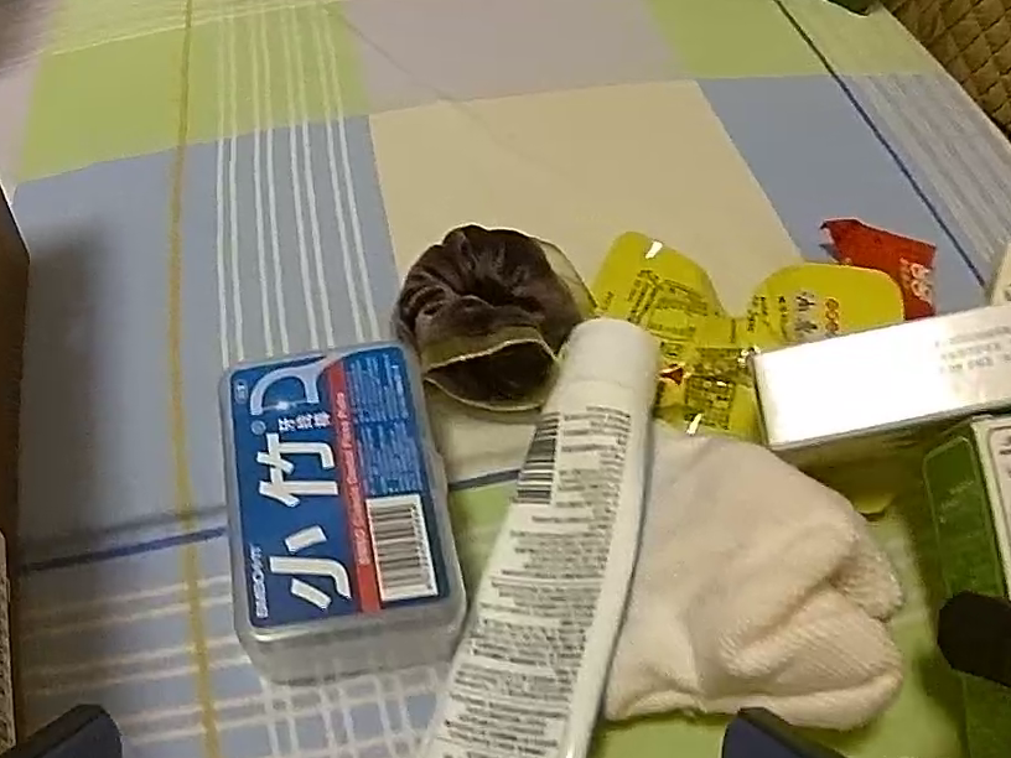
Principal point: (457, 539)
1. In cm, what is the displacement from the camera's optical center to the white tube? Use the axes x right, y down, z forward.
(3.1, 2.0, 23.1)
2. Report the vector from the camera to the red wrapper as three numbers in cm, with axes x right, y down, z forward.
(15.5, -7.9, 27.8)
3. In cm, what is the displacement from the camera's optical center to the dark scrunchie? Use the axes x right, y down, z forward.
(1.8, -4.8, 24.4)
